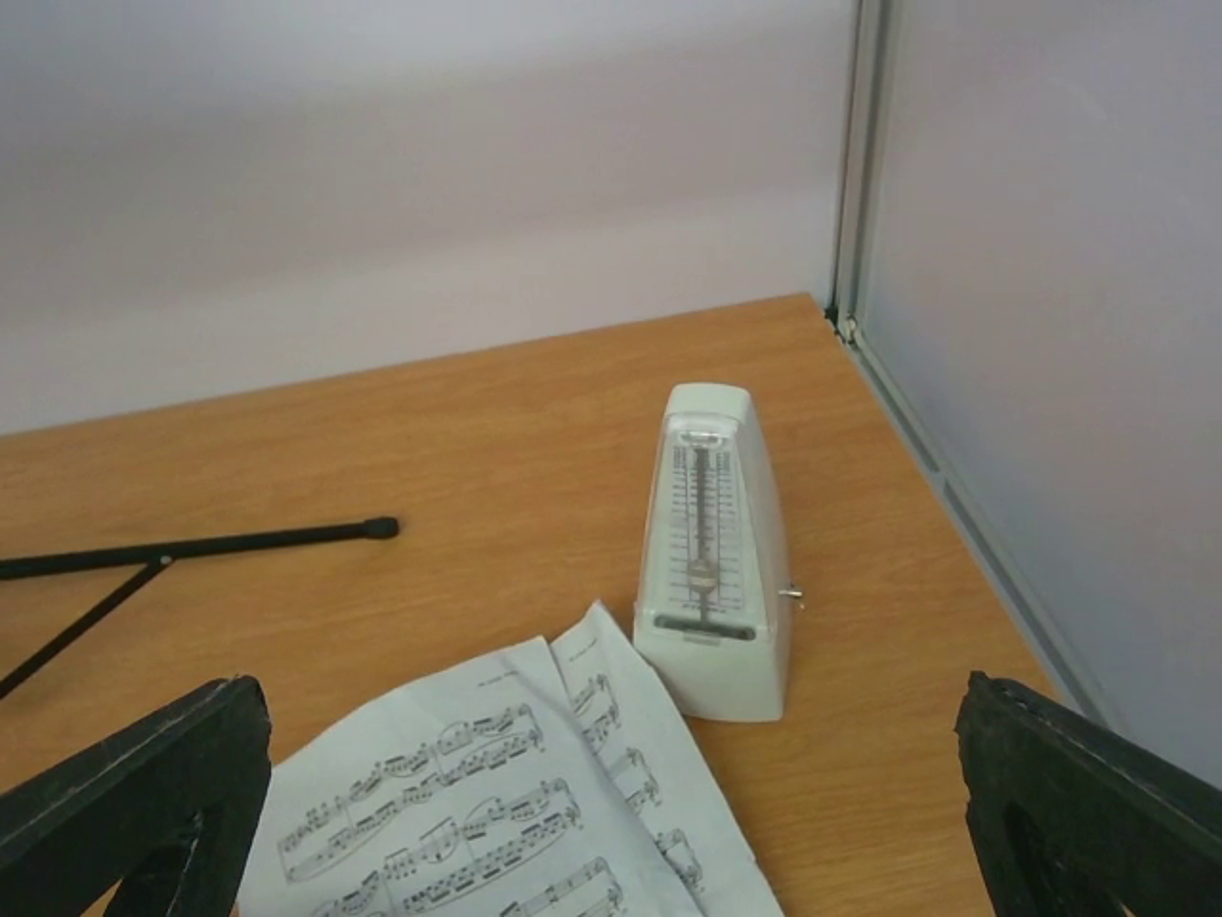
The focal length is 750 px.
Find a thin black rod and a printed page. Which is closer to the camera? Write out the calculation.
Thin black rod: at (384, 526), depth: about 58.6 cm
Printed page: at (638, 736), depth: about 41.9 cm
Comparison: 41.9 < 58.6
Answer: printed page
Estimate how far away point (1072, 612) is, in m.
0.495
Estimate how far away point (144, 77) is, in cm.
57.0
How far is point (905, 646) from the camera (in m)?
0.467
